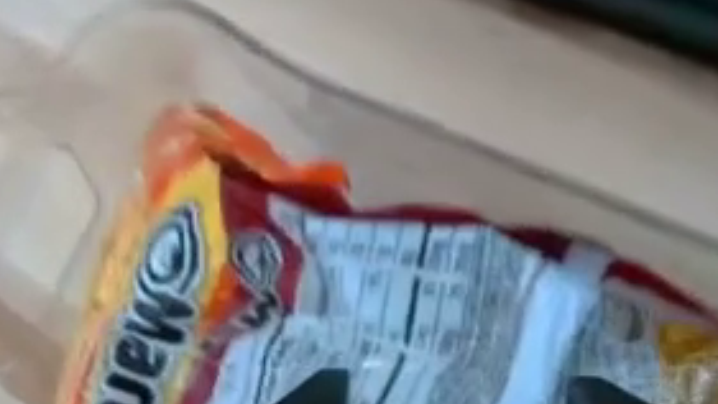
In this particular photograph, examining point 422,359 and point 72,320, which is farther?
point 72,320

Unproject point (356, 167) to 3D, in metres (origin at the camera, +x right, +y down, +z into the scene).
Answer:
(-0.001, -0.012, 0.307)

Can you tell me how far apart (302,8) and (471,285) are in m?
0.228

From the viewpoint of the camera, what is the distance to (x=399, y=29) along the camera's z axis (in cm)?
31.7

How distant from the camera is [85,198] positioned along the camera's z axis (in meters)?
0.354

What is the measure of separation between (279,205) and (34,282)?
225mm

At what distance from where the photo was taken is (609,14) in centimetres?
27.8

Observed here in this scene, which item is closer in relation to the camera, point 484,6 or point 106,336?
point 106,336

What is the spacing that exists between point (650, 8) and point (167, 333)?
182mm

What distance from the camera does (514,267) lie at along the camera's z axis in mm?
131

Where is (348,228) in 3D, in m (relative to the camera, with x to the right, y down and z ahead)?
(-0.002, 0.005, 0.150)

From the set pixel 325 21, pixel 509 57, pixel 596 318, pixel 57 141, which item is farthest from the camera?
pixel 57 141

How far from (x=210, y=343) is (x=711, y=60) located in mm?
190

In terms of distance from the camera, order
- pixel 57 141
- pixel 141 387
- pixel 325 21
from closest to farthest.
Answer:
pixel 141 387, pixel 325 21, pixel 57 141

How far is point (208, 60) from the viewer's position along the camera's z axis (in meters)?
0.348

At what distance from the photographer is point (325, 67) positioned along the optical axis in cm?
32.5

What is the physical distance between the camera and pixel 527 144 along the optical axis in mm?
284

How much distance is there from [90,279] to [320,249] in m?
0.215

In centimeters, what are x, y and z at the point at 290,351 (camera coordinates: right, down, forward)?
(-1.2, 2.6, 14.3)

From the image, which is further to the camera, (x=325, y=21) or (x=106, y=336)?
(x=325, y=21)

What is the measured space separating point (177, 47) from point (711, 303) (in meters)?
0.234

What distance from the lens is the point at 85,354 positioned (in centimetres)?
19.4

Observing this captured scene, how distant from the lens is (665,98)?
0.270 meters
